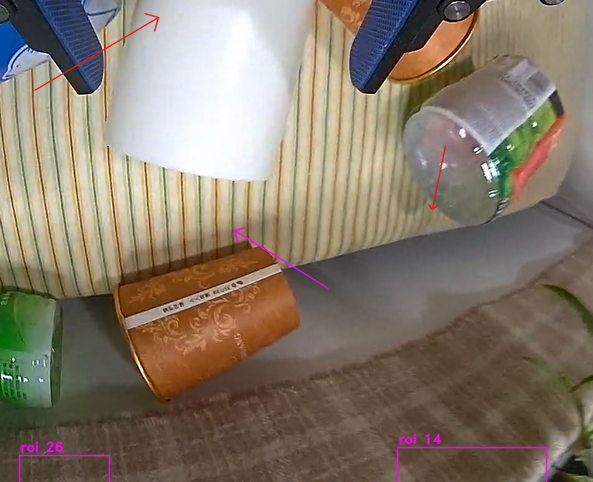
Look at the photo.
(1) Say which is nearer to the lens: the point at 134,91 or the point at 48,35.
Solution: the point at 48,35
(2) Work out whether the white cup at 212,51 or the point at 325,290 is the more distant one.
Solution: the point at 325,290
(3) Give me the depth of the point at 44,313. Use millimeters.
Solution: 161 millimetres
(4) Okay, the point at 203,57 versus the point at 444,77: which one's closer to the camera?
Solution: the point at 203,57
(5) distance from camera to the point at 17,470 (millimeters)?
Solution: 121 millimetres
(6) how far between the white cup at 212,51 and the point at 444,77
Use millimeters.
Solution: 193 millimetres
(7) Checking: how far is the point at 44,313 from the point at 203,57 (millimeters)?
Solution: 149 millimetres
